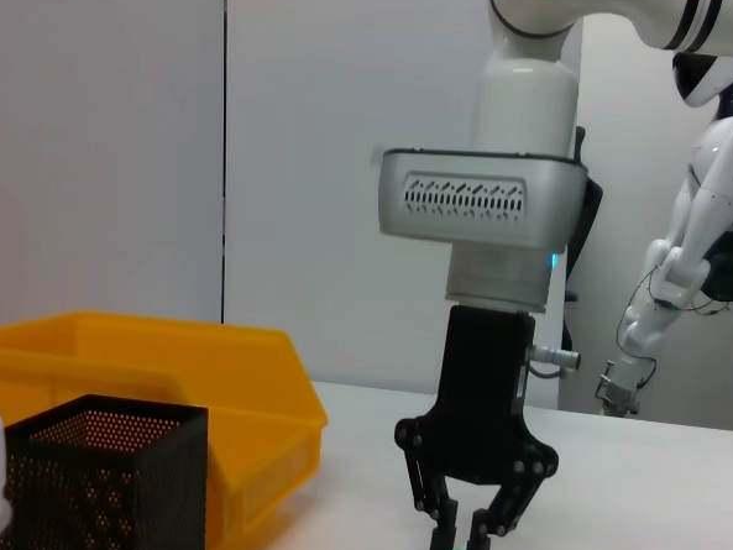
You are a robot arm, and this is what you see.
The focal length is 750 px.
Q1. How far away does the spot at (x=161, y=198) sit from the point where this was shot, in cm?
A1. Depth: 77.8 cm.

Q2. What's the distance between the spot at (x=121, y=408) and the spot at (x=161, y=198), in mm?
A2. approx 424 mm

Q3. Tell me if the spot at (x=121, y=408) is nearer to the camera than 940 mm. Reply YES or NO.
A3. YES.

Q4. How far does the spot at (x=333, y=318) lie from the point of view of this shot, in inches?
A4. Roughly 34.1 in.

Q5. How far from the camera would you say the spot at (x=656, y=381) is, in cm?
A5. Roughly 230.5 cm.

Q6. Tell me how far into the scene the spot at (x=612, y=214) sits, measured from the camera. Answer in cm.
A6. Depth: 235.0 cm.

